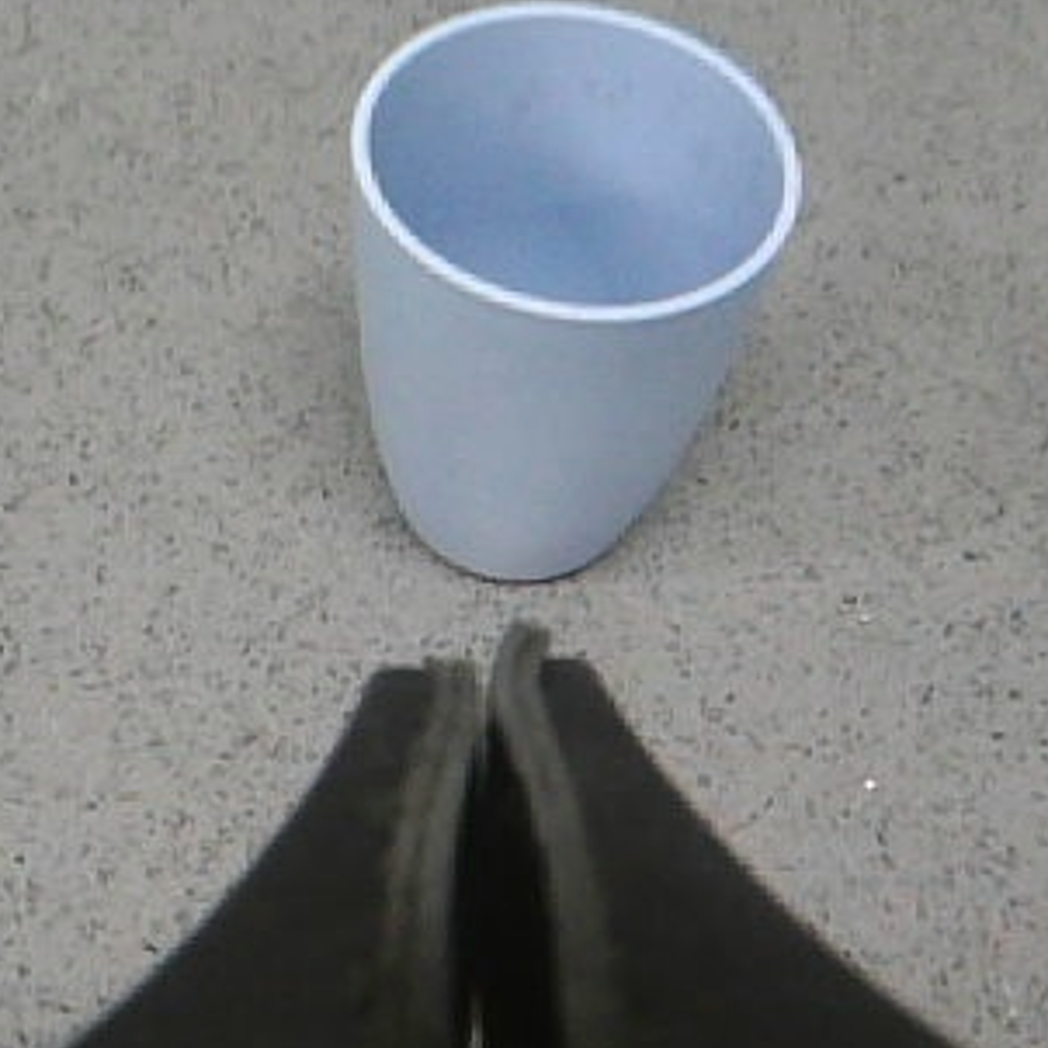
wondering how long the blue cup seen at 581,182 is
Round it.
4 inches
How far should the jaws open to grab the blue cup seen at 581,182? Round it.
3 inches
